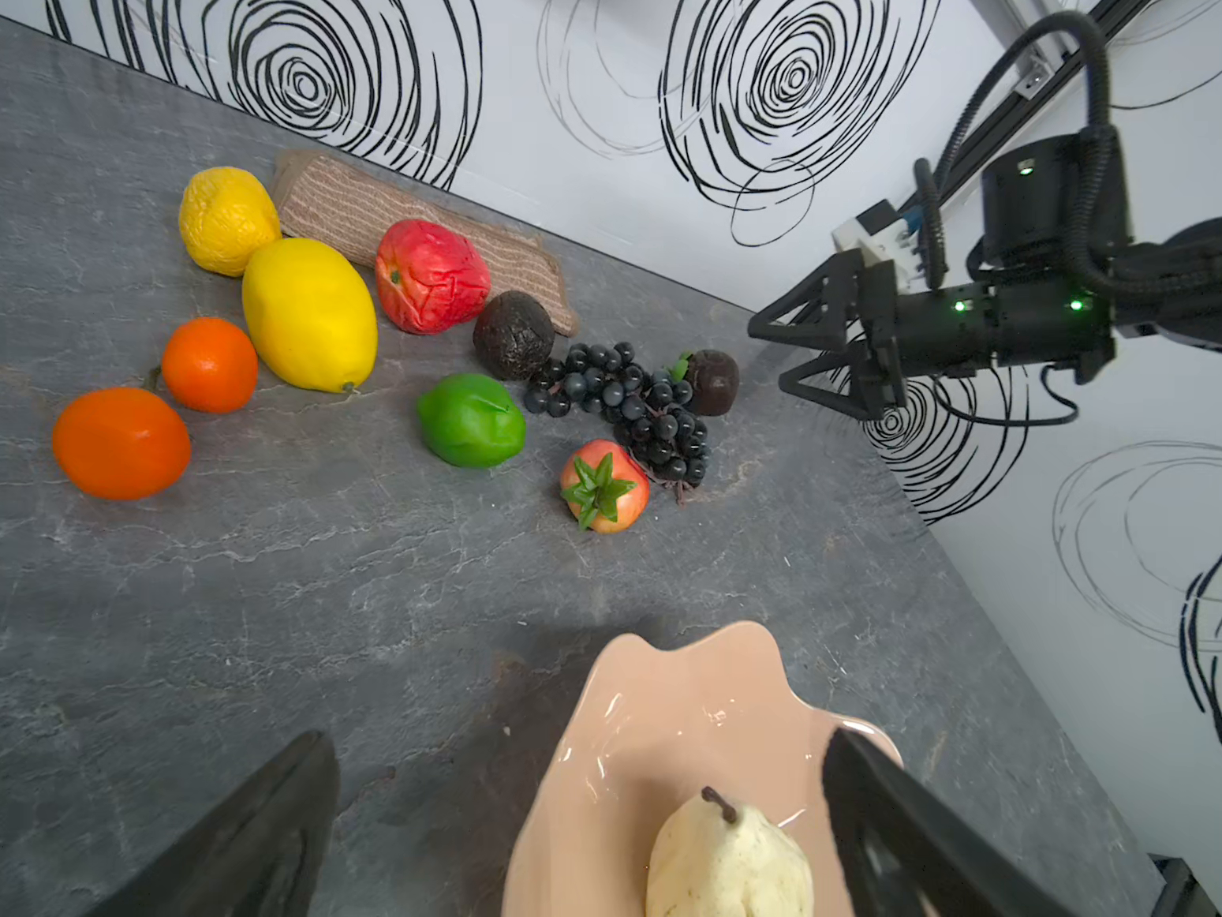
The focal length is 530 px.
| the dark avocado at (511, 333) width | 2.2 inches. |
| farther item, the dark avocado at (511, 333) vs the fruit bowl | The dark avocado. |
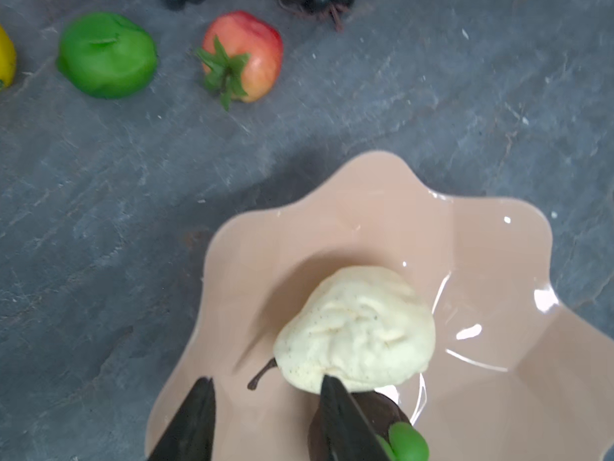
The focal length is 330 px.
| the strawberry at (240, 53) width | 2.3 inches. |
